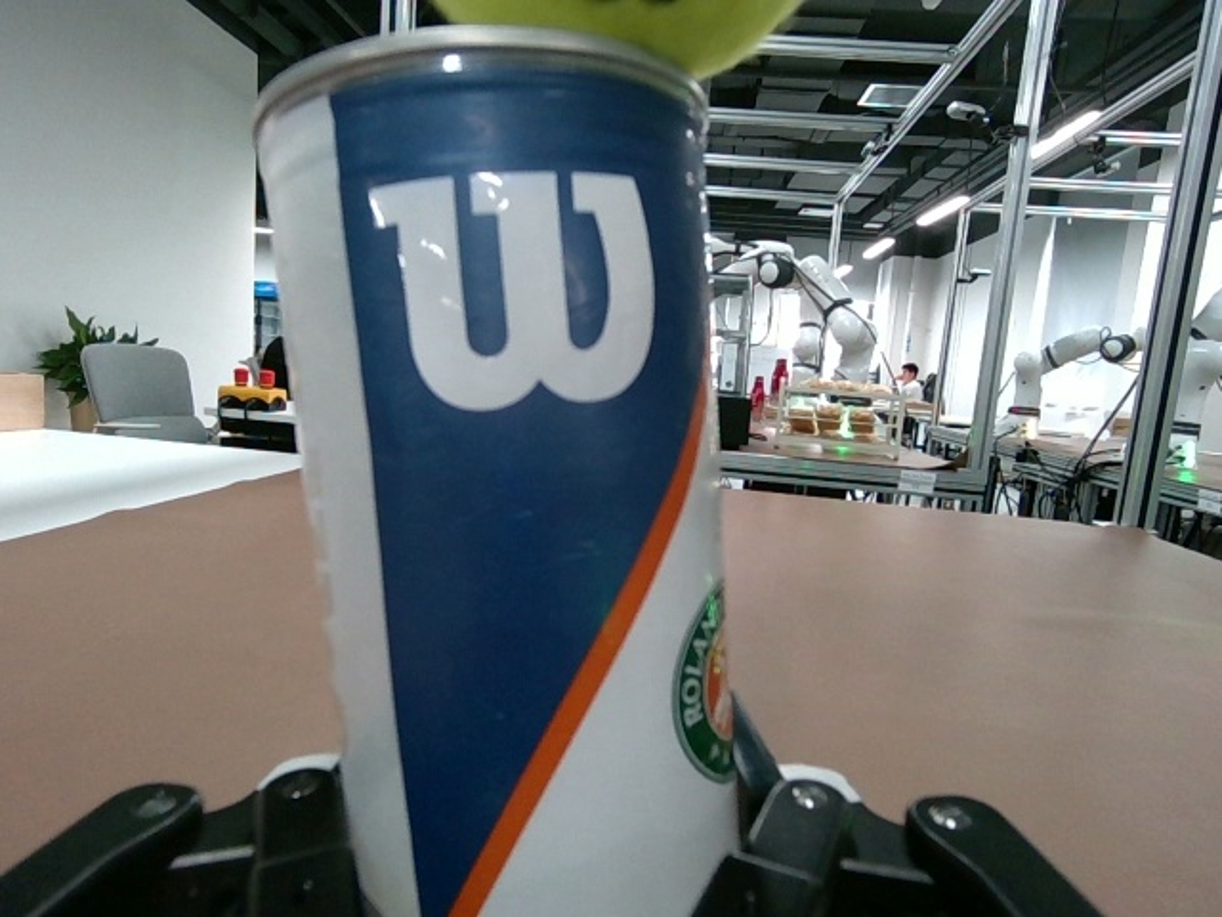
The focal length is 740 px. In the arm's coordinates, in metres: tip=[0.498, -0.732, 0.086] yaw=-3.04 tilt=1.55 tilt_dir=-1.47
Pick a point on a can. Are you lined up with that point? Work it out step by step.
Can: pixel (485, 191)
Going straight down, the gripper lands: below the picture
Gap right in the picture ≈ -0.013 m
Gap up in the picture ≈ -0.065 m (measured in the arm's xy plane; from this camera angle, the point appears above the landing spot)
Picture right, in the arm's axes = (cos(yaw), sin(yaw)) = (cos(-3.04), sin(-3.04)) = (-0.995, -0.101)
Picture up, in the arm's axes = (-sin(yaw), cos(yaw)) = (0.101, -0.995)
Move = gap right × picture right + gap up × picture up = -0.013 × (-0.995, -0.101) + (-0.065) × (0.101, -0.995) = (0.006, 0.066) m
Goal = tip + move = (0.498, -0.732) + (0.006, 0.066) = (0.504, -0.666) m
Distance to move = √(0.006² + 0.066²) = 0.066 m
Lined up (within 0.02 m)? 0.066 ≥ 0.02, so no
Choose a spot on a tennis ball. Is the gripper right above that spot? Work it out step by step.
Tennis ball: pixel (701, 37)
Going straight down, the gripper lands: below the picture
Gap right in the picture ≈ 0.012 m
Gap up in the picture ≈ -0.056 m (measured in the arm's xy plane; from this camera angle, the point appears above the landing spot)
Picture right, in the arm's axes = (cos(yaw), sin(yaw)) = (cos(-3.04), sin(-3.04)) = (-0.995, -0.101)
Picture up, in the arm's axes = (-sin(yaw), cos(yaw)) = (0.101, -0.995)
Move = gap right × picture right + gap up × picture up = 0.012 × (-0.995, -0.101) + (-0.056) × (0.101, -0.995) = (-0.018, 0.055) m
Goal = tip + move = (0.498, -0.732) + (-0.018, 0.055) = (0.480, -0.677) m
Distance to move = √((-0.018)² + 0.055²) = 0.058 m
Lined up (within 0.02 m)? 0.058 ≥ 0.02, so no
